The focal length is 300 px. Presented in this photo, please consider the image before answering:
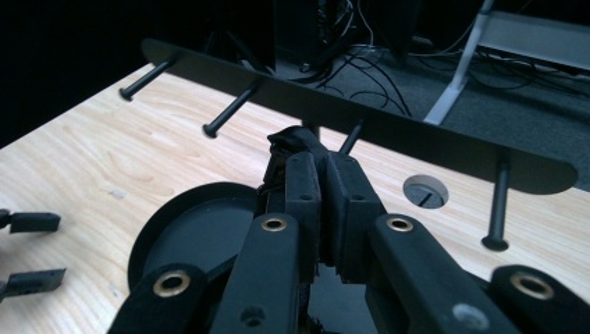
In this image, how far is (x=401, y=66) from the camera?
5.524 feet

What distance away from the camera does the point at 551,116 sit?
1.36 meters

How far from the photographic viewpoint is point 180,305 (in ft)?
0.17

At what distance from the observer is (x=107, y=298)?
0.29 metres

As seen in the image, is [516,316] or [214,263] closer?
[516,316]

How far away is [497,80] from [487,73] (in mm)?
73

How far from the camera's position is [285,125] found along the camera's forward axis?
43.9cm

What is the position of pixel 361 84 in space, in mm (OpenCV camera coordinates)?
(352, -436, 1597)

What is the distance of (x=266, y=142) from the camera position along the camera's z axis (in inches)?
16.45

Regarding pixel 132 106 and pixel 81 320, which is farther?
pixel 132 106

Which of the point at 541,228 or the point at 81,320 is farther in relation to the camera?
the point at 541,228

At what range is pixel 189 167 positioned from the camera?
0.39 meters

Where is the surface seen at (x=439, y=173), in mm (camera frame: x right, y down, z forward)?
(173, 8, 361)

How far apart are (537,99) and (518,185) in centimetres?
171.9

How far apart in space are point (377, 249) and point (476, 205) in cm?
31.7

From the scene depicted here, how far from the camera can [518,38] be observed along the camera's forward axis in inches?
49.34

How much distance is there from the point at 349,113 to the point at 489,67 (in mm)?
1883

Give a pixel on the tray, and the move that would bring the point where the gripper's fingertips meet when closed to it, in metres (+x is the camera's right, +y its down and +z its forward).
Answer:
(188, 230), offset (-0.124, 0.062, 0.215)
